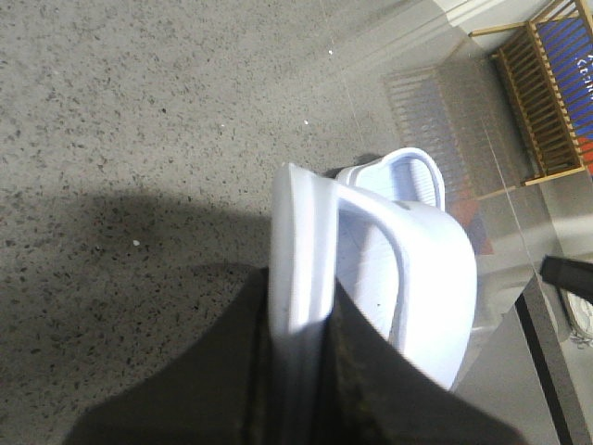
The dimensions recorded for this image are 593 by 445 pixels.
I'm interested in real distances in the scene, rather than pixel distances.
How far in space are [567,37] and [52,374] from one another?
1.405 m

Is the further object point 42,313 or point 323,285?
point 42,313

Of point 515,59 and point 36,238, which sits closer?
point 36,238

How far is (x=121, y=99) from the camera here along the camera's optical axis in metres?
0.242

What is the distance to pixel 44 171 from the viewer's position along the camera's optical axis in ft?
0.647

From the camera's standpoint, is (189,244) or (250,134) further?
(250,134)

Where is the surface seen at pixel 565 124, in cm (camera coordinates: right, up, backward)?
(71.8, 20.6, -122.6)

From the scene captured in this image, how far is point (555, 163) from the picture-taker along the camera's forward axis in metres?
1.296

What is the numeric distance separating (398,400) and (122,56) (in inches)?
9.53

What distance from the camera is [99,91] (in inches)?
9.15

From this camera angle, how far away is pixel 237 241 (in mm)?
279

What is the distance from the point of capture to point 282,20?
0.415 m

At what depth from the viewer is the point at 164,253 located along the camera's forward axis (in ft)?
0.765

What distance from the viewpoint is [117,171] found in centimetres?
22.6

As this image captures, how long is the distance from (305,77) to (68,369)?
31.4 cm

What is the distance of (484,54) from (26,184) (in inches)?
57.06

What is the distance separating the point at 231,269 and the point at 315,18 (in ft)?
1.042

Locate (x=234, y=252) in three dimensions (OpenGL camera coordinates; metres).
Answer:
(-0.038, -0.031, -0.274)

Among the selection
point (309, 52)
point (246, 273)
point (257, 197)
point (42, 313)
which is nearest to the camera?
point (42, 313)

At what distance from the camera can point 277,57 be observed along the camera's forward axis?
0.389 m

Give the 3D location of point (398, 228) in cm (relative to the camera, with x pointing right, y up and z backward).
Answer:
(3.5, -0.9, -15.5)

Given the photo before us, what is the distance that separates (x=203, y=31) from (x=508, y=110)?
133.7 centimetres

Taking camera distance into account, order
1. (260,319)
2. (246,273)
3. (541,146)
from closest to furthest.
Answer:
1. (260,319)
2. (246,273)
3. (541,146)
